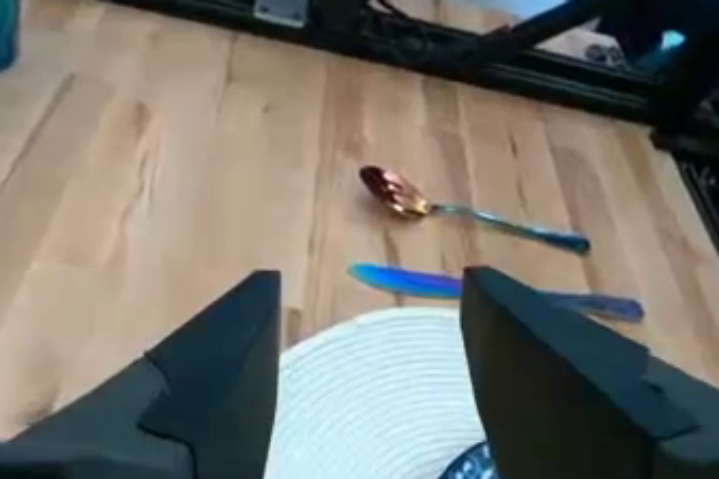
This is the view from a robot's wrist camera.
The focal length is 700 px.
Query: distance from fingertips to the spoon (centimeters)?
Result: about 44.2 cm
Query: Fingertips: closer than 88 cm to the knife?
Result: yes
